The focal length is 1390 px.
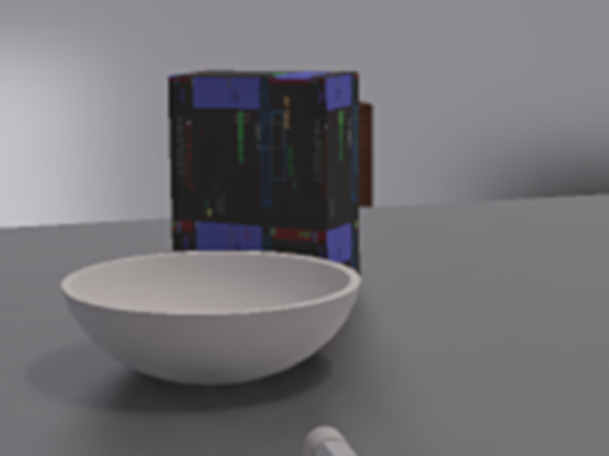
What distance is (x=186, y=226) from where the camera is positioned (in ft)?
1.899

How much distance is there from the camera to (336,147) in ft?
1.813

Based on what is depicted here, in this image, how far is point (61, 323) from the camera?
0.522 m

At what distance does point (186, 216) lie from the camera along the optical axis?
22.76 inches

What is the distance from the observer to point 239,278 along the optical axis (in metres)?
0.502

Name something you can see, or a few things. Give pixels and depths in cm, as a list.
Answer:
- bowl (211,336): 41.4 cm
- box (265,162): 55.7 cm
